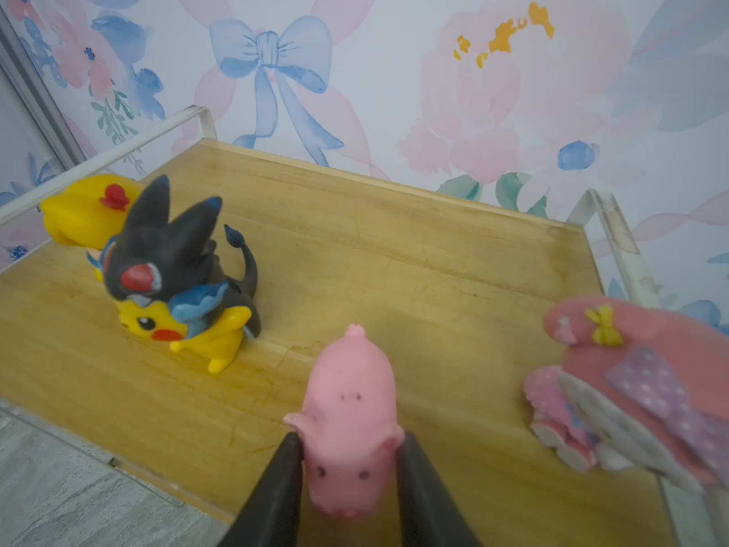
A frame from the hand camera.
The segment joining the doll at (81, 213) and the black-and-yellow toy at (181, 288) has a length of 1.8 inches.
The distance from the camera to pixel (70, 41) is 14.8 inches.
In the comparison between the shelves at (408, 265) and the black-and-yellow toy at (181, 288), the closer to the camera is the black-and-yellow toy.
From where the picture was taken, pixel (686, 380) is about 2.9 inches away.
